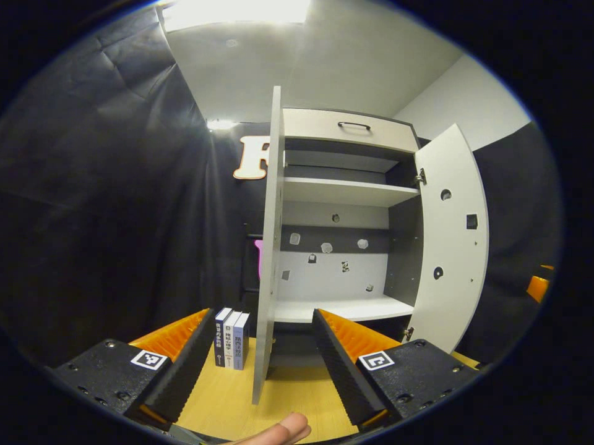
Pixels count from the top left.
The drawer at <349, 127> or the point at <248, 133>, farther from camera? the point at <248, 133>
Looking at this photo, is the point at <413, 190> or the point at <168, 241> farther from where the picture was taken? the point at <168, 241>
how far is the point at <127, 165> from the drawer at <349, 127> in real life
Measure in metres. 0.744 m
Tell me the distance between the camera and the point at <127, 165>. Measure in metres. 0.427 m
